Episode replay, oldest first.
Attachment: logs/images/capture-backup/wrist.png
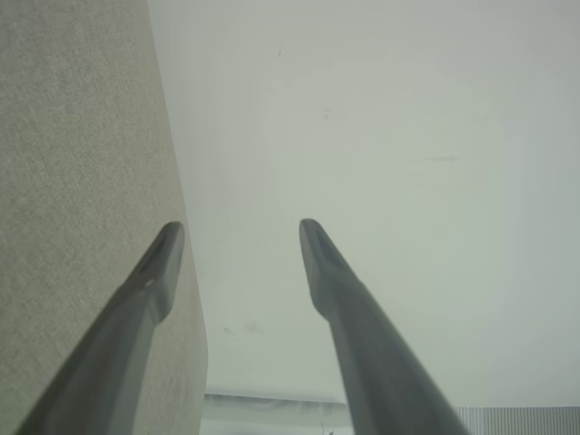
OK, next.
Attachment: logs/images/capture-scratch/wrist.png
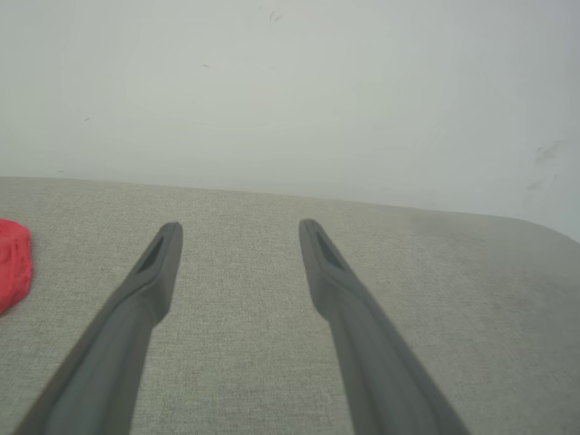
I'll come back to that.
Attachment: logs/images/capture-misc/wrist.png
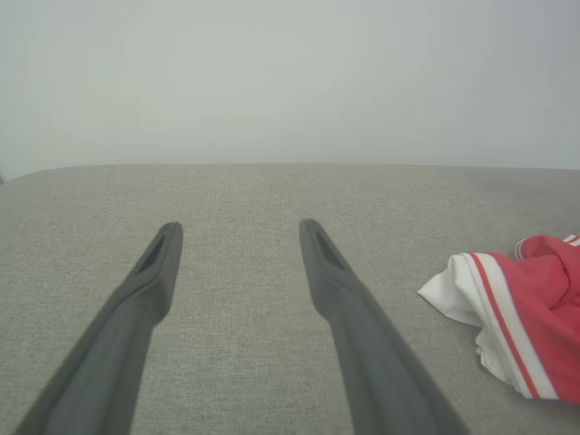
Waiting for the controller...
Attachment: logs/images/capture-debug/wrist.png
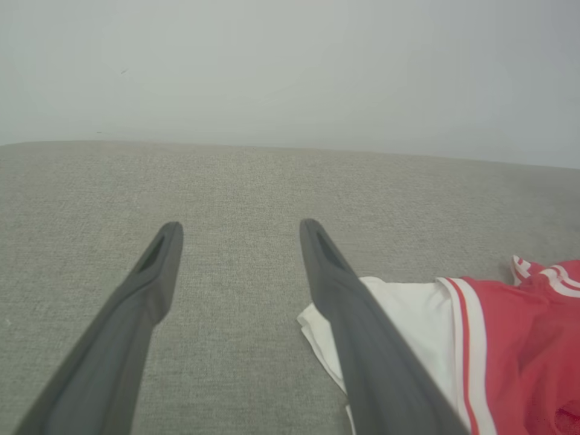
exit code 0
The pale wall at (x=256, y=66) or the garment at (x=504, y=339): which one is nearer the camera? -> the garment
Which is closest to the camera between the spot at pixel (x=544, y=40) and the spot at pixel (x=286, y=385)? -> the spot at pixel (x=286, y=385)
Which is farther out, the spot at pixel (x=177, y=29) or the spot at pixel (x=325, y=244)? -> the spot at pixel (x=177, y=29)
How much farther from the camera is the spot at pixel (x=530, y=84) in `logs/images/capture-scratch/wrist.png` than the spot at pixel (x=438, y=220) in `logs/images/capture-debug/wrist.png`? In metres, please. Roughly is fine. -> 0.34m
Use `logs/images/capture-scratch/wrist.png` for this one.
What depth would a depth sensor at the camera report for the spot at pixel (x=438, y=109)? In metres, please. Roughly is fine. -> 0.63m
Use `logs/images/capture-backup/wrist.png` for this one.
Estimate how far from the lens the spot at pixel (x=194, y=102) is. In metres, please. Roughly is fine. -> 0.53m
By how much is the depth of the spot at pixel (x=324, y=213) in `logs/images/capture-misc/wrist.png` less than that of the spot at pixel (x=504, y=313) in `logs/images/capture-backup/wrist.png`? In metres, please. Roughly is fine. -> 0.62m
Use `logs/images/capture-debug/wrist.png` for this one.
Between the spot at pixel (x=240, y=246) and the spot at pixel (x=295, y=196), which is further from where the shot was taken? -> the spot at pixel (x=295, y=196)
